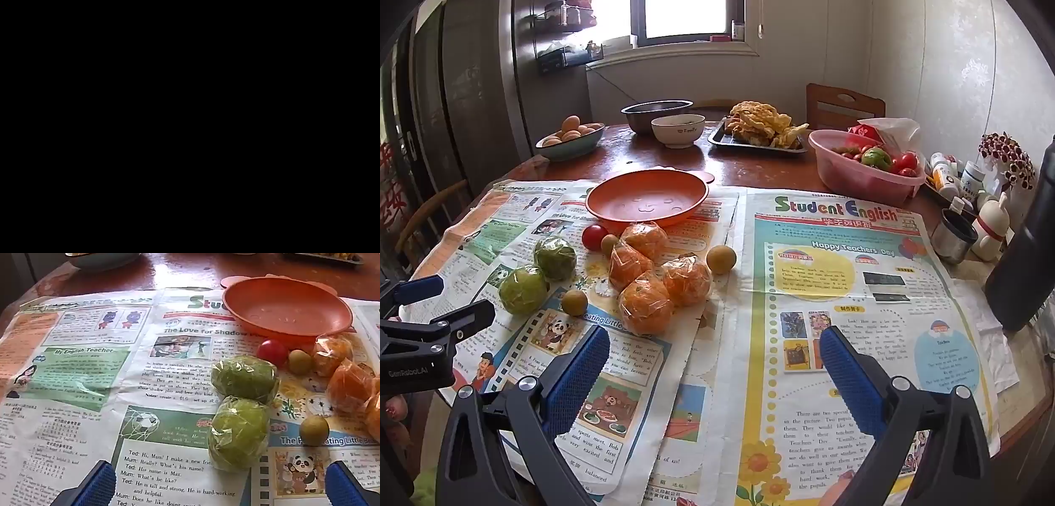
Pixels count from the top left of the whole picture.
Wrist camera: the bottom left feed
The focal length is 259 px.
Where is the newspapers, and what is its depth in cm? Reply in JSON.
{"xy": [177, 503], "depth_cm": 15.9}
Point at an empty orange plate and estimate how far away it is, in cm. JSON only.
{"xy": [288, 312], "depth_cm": 30.1}
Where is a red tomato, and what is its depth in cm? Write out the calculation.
Position in the image: (272, 351)
Edge pixels: (259, 345), (287, 359)
Apparent span = sqrt((287 - 259)^2 + (359 - 345)^2) = 31 px
Physical span: about 2.9 cm
Distance = focal length * physical span / apparent span = 259 * 2.9 / 31 = 24.2 cm
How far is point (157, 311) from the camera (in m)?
0.304
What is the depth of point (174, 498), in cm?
16.1
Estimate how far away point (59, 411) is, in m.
0.204
